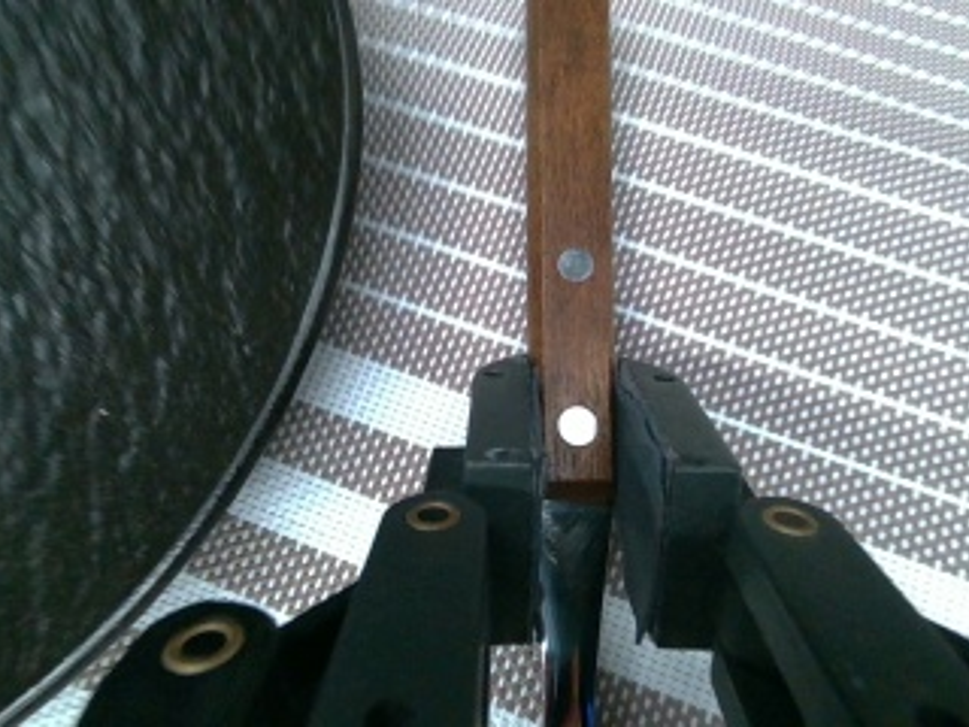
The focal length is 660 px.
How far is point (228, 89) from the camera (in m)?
0.123
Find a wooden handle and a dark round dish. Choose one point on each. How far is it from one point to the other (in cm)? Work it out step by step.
Wooden handle: at (567, 346), depth ≈ 9.0 cm
Dark round dish: at (113, 140), depth ≈ 12.6 cm
Gap across the image ≈ 9.3 cm
Depth gap = 12.6 − 9.0 = 3.6 cm
Distance = √(gap across the image² + depth gap²) = √(9.3² + 3.6²) = 10.0 cm
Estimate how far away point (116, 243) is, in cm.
12.1
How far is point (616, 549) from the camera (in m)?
0.091
